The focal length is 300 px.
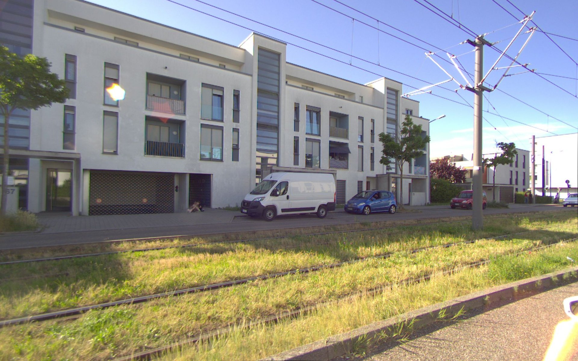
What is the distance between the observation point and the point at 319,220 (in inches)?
533

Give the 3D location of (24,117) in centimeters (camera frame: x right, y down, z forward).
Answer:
(-1433, -340, 1595)

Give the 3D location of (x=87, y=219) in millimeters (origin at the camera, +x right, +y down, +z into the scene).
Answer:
(-8332, 1431, 12141)

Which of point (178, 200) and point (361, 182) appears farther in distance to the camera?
point (361, 182)

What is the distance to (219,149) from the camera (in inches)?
860

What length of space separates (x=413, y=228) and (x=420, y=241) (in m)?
2.16

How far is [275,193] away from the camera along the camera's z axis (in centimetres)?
1520

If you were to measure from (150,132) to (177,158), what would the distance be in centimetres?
272

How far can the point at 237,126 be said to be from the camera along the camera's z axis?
2241 centimetres

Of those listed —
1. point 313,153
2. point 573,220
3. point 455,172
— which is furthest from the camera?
point 455,172

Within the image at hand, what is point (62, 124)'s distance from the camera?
16759 millimetres

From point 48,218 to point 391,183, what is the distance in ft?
100

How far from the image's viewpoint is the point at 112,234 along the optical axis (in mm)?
8730

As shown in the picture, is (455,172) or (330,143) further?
(455,172)

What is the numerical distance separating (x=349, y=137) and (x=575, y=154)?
263ft

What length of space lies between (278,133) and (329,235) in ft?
53.9

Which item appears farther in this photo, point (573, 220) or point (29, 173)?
point (29, 173)

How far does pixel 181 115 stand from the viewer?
20.2m

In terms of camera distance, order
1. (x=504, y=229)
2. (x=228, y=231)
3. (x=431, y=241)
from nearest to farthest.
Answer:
(x=431, y=241), (x=228, y=231), (x=504, y=229)

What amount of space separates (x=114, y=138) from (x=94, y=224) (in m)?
8.82

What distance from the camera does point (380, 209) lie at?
21407mm

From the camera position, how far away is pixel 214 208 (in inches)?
700

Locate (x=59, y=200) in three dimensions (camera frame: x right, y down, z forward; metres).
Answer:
(-16.58, 1.22, 21.17)
